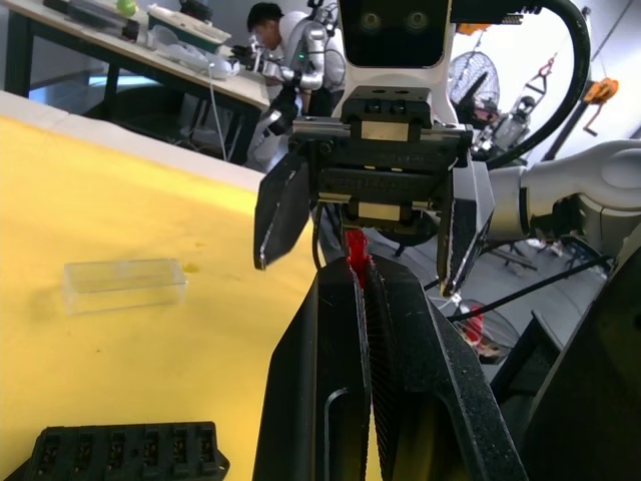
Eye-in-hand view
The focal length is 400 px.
Prompt: Which is further into the scene, pixel (58, 308) or the fuse box @ (121, 454)?
Response: Pixel (58, 308)

Prompt: is pixel (264, 69) nearer to camera compared to pixel (156, 364)
Response: Nope

Prompt: What's the camera's distance to pixel (267, 185)?
Response: Roughly 14.7cm

Prompt: Which would the camera see as farther away: pixel (229, 89) or pixel (390, 197)?
Response: Pixel (229, 89)

Prompt: Tell me how far it is between pixel (264, 69) and the fuse box @ (121, 454).
Response: Roughly 145.4cm

Prompt: How far into the scene is pixel (433, 105), counting from the camera?
Response: Roughly 17.5cm

Prompt: Estimate how far pixel (229, 89) lies from pixel (433, 105) in the physical scene.
Response: Roughly 111.9cm

Prompt: Tell me the distance between pixel (156, 364) and pixel (390, 197).
Response: Roughly 21.7cm

